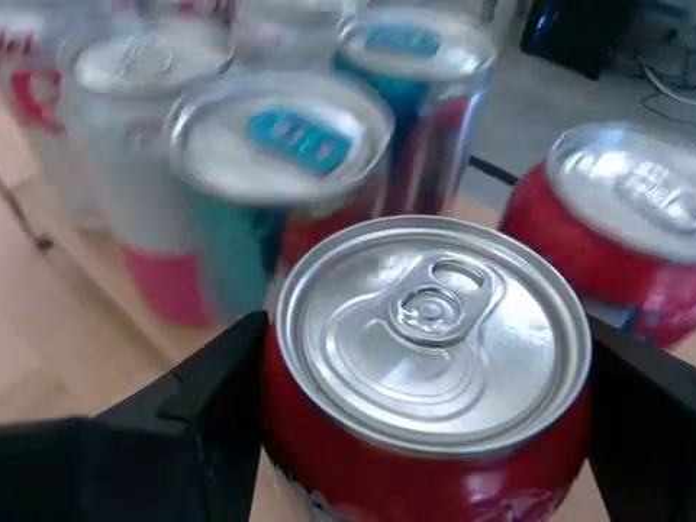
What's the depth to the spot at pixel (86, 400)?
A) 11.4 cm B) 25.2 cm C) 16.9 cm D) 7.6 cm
B) 25.2 cm
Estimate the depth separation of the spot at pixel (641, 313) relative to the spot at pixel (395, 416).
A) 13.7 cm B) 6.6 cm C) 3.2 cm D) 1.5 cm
B) 6.6 cm
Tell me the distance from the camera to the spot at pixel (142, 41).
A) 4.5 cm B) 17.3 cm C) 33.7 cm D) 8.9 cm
B) 17.3 cm
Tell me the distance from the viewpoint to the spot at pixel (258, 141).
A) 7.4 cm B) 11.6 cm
B) 11.6 cm
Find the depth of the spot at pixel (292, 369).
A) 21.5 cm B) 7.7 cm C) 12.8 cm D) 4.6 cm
B) 7.7 cm
